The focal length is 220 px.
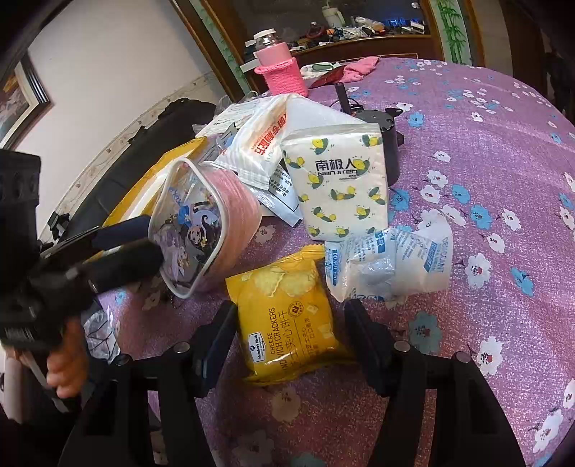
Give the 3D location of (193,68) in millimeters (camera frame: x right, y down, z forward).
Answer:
(-794, -1471, 1268)

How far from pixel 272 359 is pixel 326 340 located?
0.084 ft

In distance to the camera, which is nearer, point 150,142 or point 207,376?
point 207,376

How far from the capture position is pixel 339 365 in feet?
0.32

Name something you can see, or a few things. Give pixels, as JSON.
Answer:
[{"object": "lemon-print tissue pack", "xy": [341, 187]}, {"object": "yellow cheese cracker packet", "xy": [283, 323]}]

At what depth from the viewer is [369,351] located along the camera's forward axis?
0.07m

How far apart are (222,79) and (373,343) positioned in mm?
1755

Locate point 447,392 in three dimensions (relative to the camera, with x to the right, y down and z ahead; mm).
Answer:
(53, 49, 48)

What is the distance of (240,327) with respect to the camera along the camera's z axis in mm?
102

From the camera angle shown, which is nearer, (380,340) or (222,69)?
(380,340)

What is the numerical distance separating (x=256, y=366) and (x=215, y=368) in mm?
25

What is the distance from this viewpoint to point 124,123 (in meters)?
1.01

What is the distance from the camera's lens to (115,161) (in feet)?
2.97

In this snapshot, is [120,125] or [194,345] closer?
[194,345]

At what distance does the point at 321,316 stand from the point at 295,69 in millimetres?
494

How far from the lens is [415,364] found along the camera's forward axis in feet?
0.19

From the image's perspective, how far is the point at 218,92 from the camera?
1518 mm

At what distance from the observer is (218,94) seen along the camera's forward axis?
152.0 centimetres
